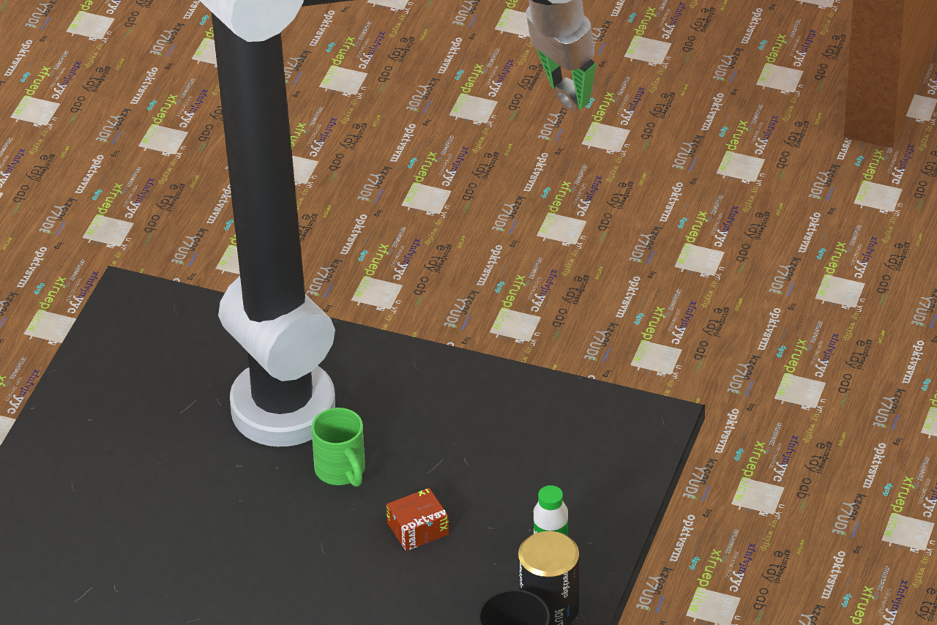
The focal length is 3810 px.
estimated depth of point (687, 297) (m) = 6.38
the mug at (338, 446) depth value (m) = 4.82
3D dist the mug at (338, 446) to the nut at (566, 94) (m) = 0.55
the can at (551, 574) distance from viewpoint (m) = 4.61
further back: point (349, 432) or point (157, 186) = point (157, 186)
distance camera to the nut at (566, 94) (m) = 4.93
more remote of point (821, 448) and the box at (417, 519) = point (821, 448)
